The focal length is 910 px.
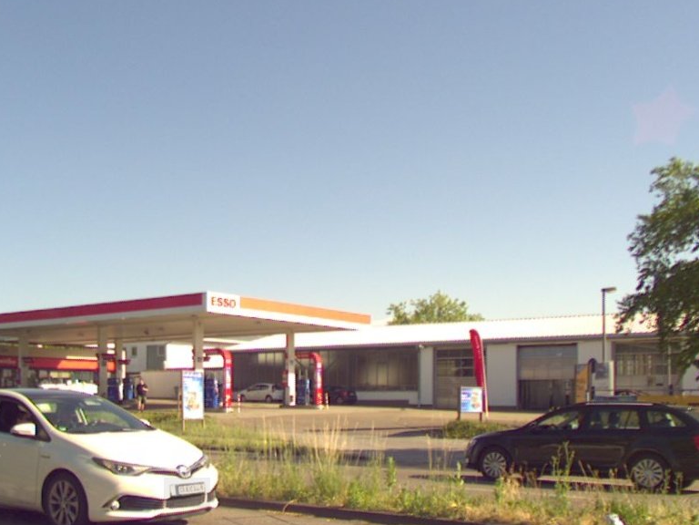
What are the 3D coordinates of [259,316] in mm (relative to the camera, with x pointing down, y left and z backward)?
(2852, 4915, -48896)

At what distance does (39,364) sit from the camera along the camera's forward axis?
232ft

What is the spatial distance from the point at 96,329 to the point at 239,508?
44512mm

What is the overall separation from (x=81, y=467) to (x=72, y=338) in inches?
2193

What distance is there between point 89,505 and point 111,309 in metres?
42.0

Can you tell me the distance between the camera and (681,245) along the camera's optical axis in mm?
26767

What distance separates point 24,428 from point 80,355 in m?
67.2

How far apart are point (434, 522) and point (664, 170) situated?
63.0ft

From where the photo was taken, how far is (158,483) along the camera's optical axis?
8.60 m

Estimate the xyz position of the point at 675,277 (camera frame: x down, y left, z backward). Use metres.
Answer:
(0.46, -8.10, -24.57)

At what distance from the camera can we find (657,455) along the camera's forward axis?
15.5m

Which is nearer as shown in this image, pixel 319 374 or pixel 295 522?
pixel 295 522

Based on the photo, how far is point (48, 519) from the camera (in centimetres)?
949

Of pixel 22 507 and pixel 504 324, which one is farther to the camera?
pixel 504 324

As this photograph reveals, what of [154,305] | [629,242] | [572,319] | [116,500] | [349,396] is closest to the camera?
[116,500]

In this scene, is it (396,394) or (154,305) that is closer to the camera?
(154,305)

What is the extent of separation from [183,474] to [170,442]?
0.75m

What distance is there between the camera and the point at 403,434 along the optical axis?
116 feet

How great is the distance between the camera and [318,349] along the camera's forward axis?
69380 mm

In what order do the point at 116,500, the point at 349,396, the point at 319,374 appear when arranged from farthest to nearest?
the point at 349,396
the point at 319,374
the point at 116,500

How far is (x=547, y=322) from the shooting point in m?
69.2

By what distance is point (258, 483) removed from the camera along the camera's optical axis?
450 inches

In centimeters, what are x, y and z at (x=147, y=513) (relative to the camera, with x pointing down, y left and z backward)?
(237, 196, -848)
